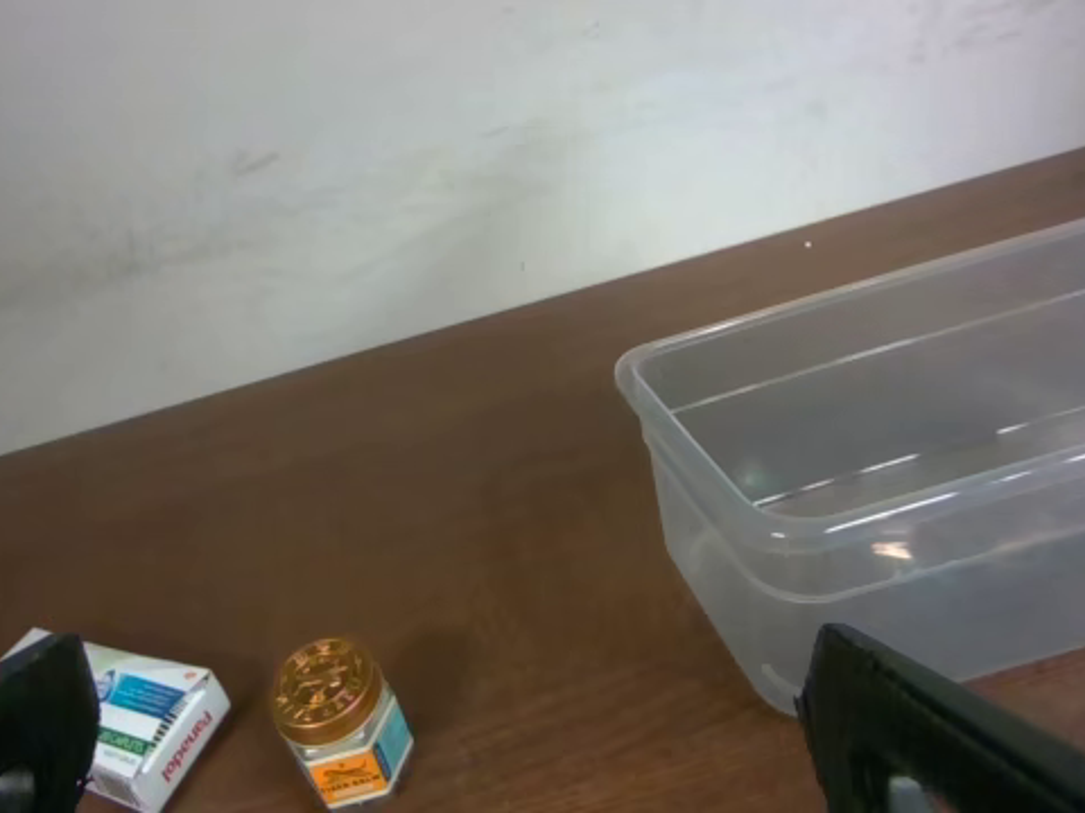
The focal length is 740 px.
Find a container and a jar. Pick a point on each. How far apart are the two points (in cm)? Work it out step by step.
Container: at (909, 427), depth ≈ 34.7 cm
Jar: at (342, 723), depth ≈ 25.1 cm
Difference across the image ≈ 27.4 cm
Depth difference = 34.7 - 25.1 = 9.6 cm
Straight-line distance = sqrt(difference across the image^2 + depth difference^2) = sqrt(27.4^2 + 9.6^2) = 29.0 cm
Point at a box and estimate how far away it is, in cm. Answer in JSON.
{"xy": [161, 696], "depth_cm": 30.3}
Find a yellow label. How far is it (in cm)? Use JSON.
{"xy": [346, 777], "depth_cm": 26.2}
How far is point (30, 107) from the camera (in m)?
0.509
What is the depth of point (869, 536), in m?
0.206
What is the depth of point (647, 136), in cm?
59.1
